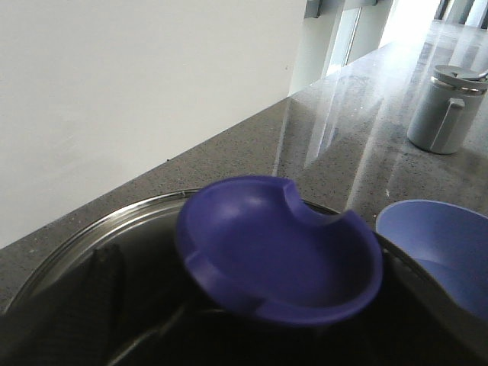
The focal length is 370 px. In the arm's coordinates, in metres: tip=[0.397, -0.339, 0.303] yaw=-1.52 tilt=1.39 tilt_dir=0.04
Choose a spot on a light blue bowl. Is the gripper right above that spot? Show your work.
Light blue bowl: pixel (444, 235)
Where the gripper would land: (242, 274)
Offset right in the picture ≈ 0.213 m
Offset up in the picture ≈ 0.198 m
Picture right, in the arm's axes = (cos(yaw), sin(yaw)) = (cos(-1.52), sin(-1.52)) = (0.051, -0.999)
Picture up, in the arm's axes = (-sin(yaw), cos(yaw)) = (0.999, 0.051)
Move = offset right × picture right + offset up × picture up = 0.213 × (0.051, -0.999) + 0.198 × (0.999, 0.051) = (0.209, -0.203) m
New position = tip + move = (0.397, -0.339) + (0.209, -0.203) = (0.606, -0.542) m
Length of the move = √(0.209² + (-0.203)²) = 0.291 m
Lined up (within 0.02 m)? 0.291 ≥ 0.02, so no
